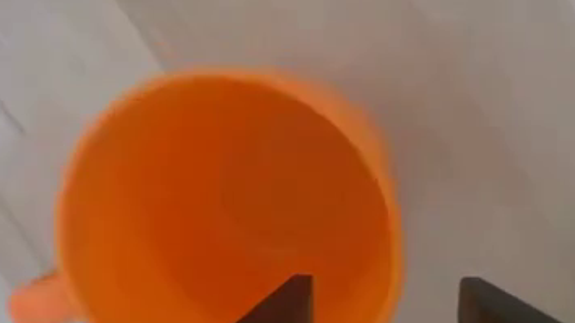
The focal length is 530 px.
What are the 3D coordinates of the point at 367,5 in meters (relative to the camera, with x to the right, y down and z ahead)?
(0.030, -0.058, 0.200)

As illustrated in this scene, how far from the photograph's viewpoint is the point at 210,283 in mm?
187

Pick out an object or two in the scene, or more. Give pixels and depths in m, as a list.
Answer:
- upright orange mug [228,219]: 0.211 m

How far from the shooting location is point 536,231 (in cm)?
19.8

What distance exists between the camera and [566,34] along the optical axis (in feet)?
0.612

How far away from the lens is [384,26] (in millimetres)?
200

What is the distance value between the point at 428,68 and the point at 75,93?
142mm

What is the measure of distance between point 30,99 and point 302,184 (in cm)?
12.0

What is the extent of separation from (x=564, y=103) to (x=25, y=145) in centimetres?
22.0

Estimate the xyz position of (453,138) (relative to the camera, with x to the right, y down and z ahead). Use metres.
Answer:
(0.065, -0.009, 0.200)

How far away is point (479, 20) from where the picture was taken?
19.2cm

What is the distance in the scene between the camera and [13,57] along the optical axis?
0.234 m

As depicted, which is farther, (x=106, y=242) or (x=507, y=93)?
(x=507, y=93)

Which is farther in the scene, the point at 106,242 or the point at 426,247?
the point at 426,247

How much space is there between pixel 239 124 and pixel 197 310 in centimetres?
7.0

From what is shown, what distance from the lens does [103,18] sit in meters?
0.222

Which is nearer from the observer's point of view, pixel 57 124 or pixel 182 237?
pixel 182 237

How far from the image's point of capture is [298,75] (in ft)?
0.687
